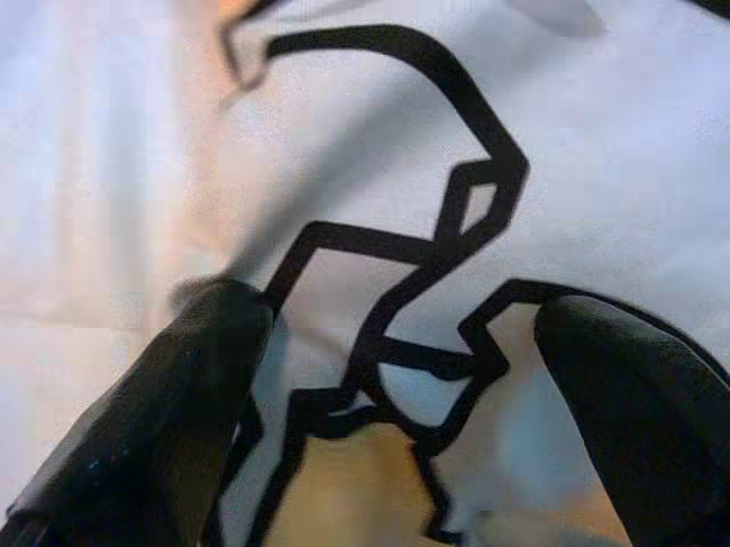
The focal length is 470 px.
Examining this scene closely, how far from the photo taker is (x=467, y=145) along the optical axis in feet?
0.31

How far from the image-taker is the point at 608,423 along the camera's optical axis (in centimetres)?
7.9

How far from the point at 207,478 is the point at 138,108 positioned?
0.08 m

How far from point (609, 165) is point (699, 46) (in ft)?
0.09

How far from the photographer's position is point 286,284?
0.348ft

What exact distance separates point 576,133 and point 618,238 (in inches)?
0.95

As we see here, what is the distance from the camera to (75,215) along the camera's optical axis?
10.4cm

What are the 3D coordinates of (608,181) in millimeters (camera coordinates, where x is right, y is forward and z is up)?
(50, 95, 19)

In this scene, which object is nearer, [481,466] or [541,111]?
[541,111]

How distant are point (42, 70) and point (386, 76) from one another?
3.27 inches

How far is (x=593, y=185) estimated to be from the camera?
0.314 ft

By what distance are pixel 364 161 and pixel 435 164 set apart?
15 millimetres

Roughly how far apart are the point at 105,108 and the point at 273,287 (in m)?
0.06

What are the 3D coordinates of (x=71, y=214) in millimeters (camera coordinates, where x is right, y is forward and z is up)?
(-67, 104, 14)

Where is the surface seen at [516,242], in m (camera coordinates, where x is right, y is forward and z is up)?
(0.032, 0.101, 0.007)

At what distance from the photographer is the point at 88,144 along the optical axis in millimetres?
106

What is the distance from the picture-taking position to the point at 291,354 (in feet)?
0.37

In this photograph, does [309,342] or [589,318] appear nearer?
[589,318]

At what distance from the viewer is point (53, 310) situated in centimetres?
11.2

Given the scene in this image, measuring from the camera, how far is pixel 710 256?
9.7 cm
